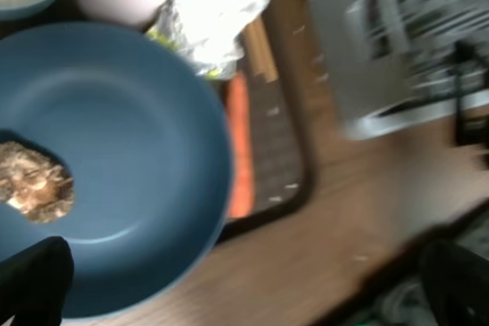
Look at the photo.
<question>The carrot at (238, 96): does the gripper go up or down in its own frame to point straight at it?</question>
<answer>down</answer>
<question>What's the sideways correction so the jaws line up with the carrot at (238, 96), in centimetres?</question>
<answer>left: 1.1 cm</answer>
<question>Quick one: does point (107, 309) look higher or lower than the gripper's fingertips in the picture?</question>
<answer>lower</answer>
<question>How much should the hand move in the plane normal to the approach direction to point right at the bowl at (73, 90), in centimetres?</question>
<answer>left: 14.1 cm, down: 3.1 cm</answer>
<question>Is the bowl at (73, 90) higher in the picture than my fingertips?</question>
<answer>yes</answer>
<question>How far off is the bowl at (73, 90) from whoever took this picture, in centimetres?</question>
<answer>29.5 cm</answer>
